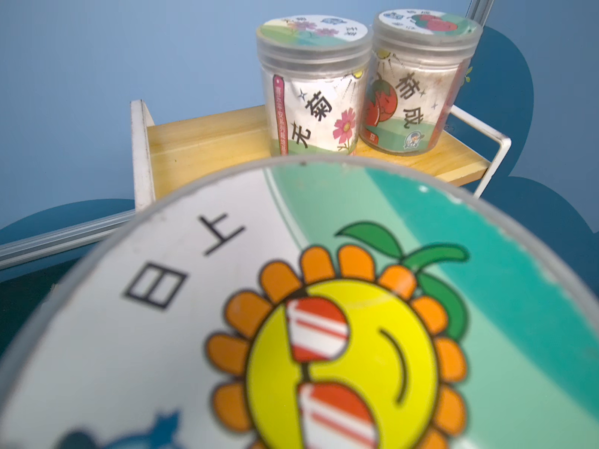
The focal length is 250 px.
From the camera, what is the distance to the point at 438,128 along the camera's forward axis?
22.7cm

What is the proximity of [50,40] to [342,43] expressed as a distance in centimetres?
43.4

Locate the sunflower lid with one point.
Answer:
(312, 311)

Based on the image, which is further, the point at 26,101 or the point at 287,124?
the point at 26,101

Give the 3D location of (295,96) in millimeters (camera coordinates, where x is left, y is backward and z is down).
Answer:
(2, -182, -83)

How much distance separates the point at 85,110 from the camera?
0.440 meters

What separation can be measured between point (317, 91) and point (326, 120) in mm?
20

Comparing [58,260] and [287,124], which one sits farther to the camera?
[58,260]

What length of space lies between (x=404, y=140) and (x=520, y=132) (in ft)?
1.816

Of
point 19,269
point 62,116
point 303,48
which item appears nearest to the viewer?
point 303,48

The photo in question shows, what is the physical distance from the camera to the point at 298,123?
0.641 feet

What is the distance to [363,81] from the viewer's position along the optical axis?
0.618 feet

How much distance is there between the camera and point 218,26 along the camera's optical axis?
0.436 metres

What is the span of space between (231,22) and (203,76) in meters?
0.093

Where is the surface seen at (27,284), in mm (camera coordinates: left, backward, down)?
(549, -544, 114)

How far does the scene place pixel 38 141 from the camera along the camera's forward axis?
1.452ft

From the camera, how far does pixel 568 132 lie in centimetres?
49.0

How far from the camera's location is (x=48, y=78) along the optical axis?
1.314 ft
